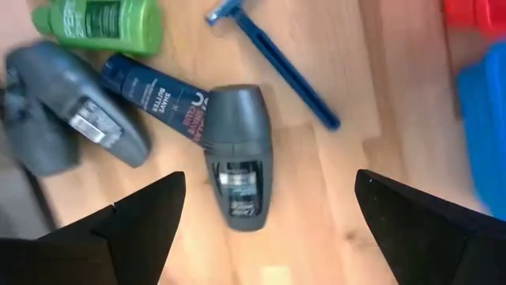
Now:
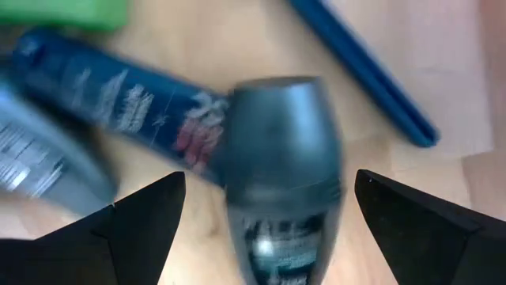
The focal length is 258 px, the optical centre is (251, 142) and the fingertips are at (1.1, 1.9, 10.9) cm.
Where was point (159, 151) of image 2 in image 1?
[173, 126]
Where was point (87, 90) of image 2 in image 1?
[136, 90]
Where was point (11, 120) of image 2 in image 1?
[96, 104]
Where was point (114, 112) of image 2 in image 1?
[149, 102]
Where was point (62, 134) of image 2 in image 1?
[122, 113]
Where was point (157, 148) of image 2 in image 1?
[172, 124]
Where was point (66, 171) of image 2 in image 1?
[123, 135]
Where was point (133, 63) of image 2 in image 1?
[162, 74]
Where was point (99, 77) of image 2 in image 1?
[145, 81]
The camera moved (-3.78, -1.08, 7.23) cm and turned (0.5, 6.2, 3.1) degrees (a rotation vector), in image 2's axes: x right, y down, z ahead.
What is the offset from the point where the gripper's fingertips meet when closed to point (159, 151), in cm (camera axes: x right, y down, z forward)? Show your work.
Same point in image 1: (173, 126)
Lens distortion: small
With the camera's turn undone = (173, 126) rotated by (-0.5, -6.2, -3.1) degrees = (141, 133)
Parallax in x = 141 - 159 = -18 px
Pixels from centre = 141 - 251 = -110 px
Depth = (focal length * move right - pixels from centre * move ahead) / parallax = (258 * (-3.78) - (-110) * 7.23) / (-18) = (-975.24 - (-795.3)) / (-18) = -179.94 / (-18) = 10.0 cm
Right of the camera = (x - centre x) * depth / focal length = (159 - 251) * 10.0 / 258 = -3.6 cm
Down from the camera = (y - centre y) * depth / focal length = (151 - 142) * 10.0 / 258 = 0.3 cm
Offset = (right, down, depth) - fingertips = (-3.6, 0.3, 10.0) - (1.1, 1.9, 10.9) = (-4.7, -1.6, -0.9) cm
Would the fingertips close on that exact spot? maybe
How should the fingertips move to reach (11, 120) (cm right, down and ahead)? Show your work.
Same point in image 1: (96, 104)
Lens distortion: small
With the camera's turn undone = (96, 104) rotated by (-0.5, -6.2, -3.1) degrees = (53, 113)
Parallax in x = 53 - 11 = 42 px
Pixels from centre = 53 - 251 = -198 px
Depth = (focal length * move right - pixels from centre * move ahead) / parallax = (258 * (-3.78) - (-198) * 7.23) / 42 = (-975.24 - (-1431.54)) / 42 = 456.3 / 42 = 10.9 cm
Right of the camera ~ -10.3 cm
Down from the camera ~ -0.9 cm
Offset = (right, down, depth) - fingertips = (-10.3, -0.9, 10.9) - (1.1, 1.9, 10.9) = (-11.4, -2.8, 0.0) cm
Would the fingertips close on that exact spot? no
